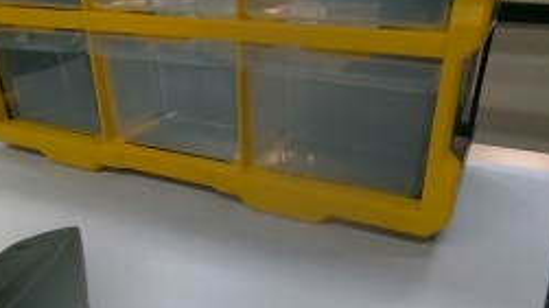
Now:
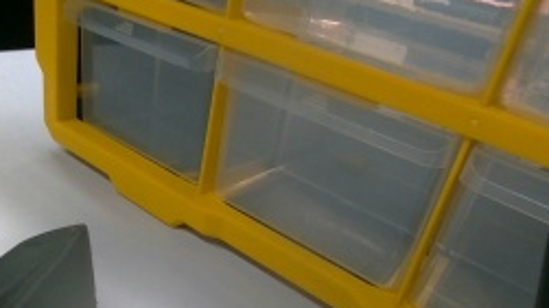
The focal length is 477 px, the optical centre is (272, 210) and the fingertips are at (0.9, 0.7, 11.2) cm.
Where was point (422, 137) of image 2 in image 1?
[217, 50]
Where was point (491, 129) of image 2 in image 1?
[246, 32]
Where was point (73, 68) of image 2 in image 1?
out of view
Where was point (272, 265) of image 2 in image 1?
[165, 172]
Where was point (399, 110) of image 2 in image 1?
[199, 38]
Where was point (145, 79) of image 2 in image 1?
[55, 80]
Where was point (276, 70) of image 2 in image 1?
[125, 37]
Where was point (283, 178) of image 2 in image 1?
[173, 121]
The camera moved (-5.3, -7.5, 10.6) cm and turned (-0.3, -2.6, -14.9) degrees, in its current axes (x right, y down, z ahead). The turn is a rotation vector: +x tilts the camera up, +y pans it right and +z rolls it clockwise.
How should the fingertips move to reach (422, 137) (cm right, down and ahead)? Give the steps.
In image 1: (217, 50)
Lens distortion: small
Without the rotation = (217, 50) rotated by (0.3, 2.6, 14.9) degrees = (282, 42)
Shift in x = 282 - 422 = -140 px
Pixels from centre = 282 - 272 = 10 px
Depth = (focal length * move right - pixels from centre * move ahead) / shift = (477 * (-5.3) - 10 * 10.6) / (-140) = (-2528.1 - 106) / (-140) = -2634.1 / (-140) = 18.8 cm
Right of the camera = (x - centre x) * depth / focal length = (422 - 272) * 18.8 / 477 = 5.9 cm
Down from the camera = (y - centre y) * depth / focal length = (137 - 210) * 18.8 / 477 = -2.9 cm
Offset = (right, down, depth) - fingertips = (5.9, -2.9, 18.8) - (0.9, 0.7, 11.2) = (5.0, -3.6, 7.6) cm
Between the fingers? no
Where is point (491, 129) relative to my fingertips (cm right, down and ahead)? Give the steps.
In image 1: (246, 32)
Lens distortion: small
Without the rotation = (246, 32) rotated by (0.3, 2.6, 14.9) degrees = (314, 31)
Shift in x = 314 - 491 = -177 px
Pixels from centre = 314 - 272 = 42 px
Depth = (focal length * move right - pixels from centre * move ahead) / shift = (477 * (-5.3) - 42 * 10.6) / (-177) = (-2528.1 - 445.2) / (-177) = -2973.3 / (-177) = 16.8 cm
Right of the camera = (x - centre x) * depth / focal length = (491 - 272) * 16.8 / 477 = 7.7 cm
Down from the camera = (y - centre y) * depth / focal length = (129 - 210) * 16.8 / 477 = -2.9 cm
Offset = (right, down, depth) - fingertips = (7.7, -2.9, 16.8) - (0.9, 0.7, 11.2) = (6.8, -3.6, 5.6) cm
Between the fingers? no
